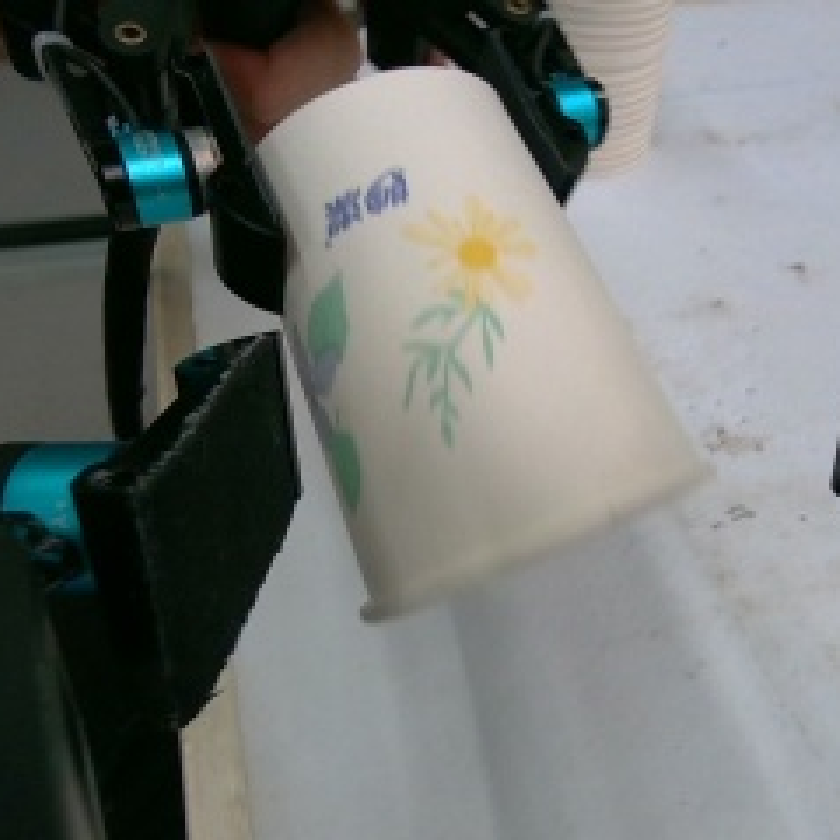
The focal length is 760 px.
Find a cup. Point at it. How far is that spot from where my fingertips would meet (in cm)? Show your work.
Where the fingertips would meet: pixel (567, 463), depth ≈ 11.2 cm
Cup: pixel (467, 351), depth ≈ 11.1 cm
Ahead = object depth - fingertip depth = 11.1 - 11.2 = -0.1 cm
Right of the fingertips ≈ -1.5 cm
Down from the fingertips ≈ -1.6 cm
Distance = sqrt(ahead^2 + right^2 + down^2) = sqrt((-0.1)^2 + (-1.5)^2 + (-1.6)^2) = 2.2 cm
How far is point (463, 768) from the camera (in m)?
0.194
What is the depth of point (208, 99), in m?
0.123
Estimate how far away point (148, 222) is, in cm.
12.2
